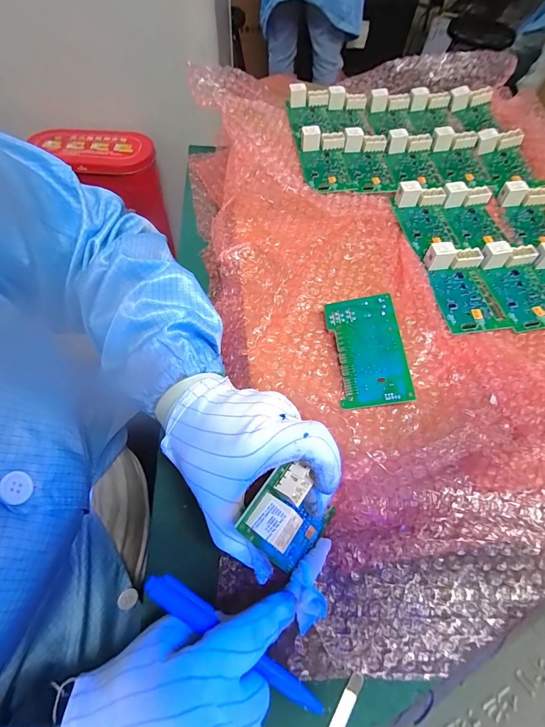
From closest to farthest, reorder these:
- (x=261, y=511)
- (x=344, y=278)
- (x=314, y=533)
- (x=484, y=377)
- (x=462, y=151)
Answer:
(x=261, y=511)
(x=314, y=533)
(x=484, y=377)
(x=344, y=278)
(x=462, y=151)

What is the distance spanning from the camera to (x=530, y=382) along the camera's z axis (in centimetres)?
28.9

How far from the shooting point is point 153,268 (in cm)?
30.2

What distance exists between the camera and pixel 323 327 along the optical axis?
326 millimetres

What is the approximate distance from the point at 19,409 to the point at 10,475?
40mm

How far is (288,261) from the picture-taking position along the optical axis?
322mm

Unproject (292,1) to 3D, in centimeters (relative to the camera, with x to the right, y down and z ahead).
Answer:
(8.5, -151.0, 145.0)

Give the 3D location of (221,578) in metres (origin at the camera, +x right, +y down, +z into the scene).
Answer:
(-0.037, 0.155, 0.250)

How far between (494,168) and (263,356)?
415 millimetres

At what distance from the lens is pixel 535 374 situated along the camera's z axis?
11.59 inches

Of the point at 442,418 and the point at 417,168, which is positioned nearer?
the point at 442,418

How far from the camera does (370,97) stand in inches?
19.78

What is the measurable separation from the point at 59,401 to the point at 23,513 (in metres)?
0.075

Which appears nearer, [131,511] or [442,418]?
[442,418]

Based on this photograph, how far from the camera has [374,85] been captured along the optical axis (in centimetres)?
50.5

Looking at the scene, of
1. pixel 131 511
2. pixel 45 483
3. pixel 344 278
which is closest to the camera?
pixel 45 483

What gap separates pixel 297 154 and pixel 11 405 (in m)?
0.428

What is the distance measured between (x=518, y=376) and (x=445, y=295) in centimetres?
10.4

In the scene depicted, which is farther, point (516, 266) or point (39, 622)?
point (516, 266)

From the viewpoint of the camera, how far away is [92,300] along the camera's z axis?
290 millimetres

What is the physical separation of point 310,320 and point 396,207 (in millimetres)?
195

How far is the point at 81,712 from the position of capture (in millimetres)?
177

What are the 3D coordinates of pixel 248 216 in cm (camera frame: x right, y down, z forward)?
(-2.7, -16.1, 38.3)
